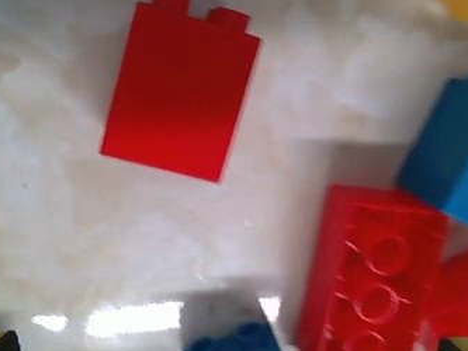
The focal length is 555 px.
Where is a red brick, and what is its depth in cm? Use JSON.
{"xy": [180, 86], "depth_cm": 13.5}
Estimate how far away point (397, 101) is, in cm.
17.7
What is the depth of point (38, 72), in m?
0.160
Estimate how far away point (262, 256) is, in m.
0.183
